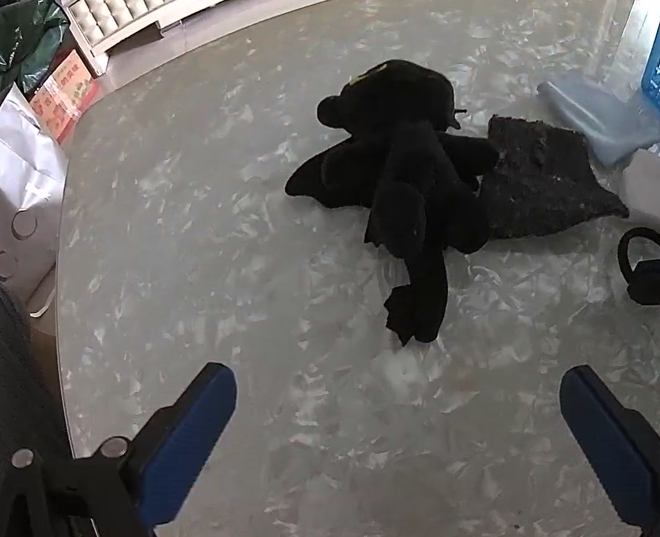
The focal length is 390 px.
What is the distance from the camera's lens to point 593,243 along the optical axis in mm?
191

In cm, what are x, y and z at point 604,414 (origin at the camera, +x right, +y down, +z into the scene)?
(6.4, 3.7, 7.0)

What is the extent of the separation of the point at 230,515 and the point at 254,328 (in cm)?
11.0

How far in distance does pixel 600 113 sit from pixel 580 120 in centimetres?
2.7

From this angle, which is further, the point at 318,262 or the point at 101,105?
the point at 101,105

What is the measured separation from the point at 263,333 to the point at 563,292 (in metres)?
0.171

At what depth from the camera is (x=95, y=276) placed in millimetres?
254

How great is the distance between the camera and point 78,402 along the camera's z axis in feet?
0.711

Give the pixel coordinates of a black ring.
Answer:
(630,246)

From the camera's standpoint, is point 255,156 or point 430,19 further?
point 430,19

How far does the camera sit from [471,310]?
7.62 inches

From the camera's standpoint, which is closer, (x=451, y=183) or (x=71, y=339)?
(x=451, y=183)

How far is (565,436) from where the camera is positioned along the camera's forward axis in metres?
0.156

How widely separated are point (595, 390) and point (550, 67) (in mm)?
298

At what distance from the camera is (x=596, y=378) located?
0.082 metres

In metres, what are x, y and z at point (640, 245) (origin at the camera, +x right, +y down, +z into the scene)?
(0.195, -0.013, 0.183)

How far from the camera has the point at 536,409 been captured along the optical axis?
166 millimetres

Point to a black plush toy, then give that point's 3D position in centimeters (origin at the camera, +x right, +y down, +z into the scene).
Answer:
[402, 159], at (3.5, -5.4, 18.3)

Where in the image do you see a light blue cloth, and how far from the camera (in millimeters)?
(595, 114), 221 millimeters

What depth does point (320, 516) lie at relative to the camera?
16.7 cm
